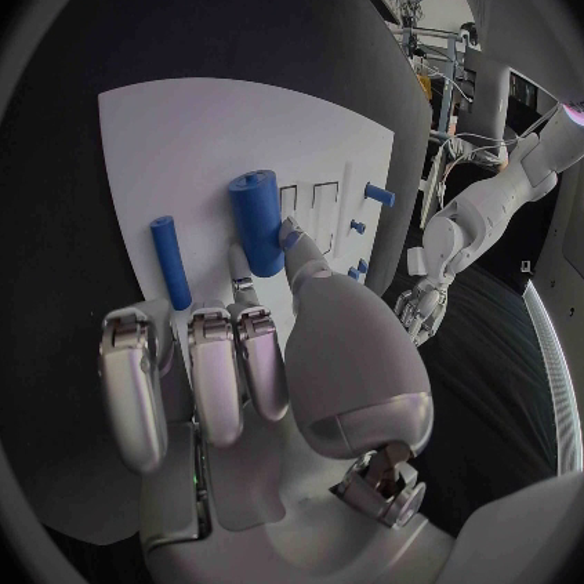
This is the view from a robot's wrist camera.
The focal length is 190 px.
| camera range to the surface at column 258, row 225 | 4.6 inches |
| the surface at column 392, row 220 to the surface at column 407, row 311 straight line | 7.5 inches |
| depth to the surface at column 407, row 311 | 14.6 inches |
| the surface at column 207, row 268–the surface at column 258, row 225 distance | 1.9 inches |
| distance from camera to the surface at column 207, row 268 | 5.2 inches |
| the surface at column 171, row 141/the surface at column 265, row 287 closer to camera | the surface at column 171, row 141 |
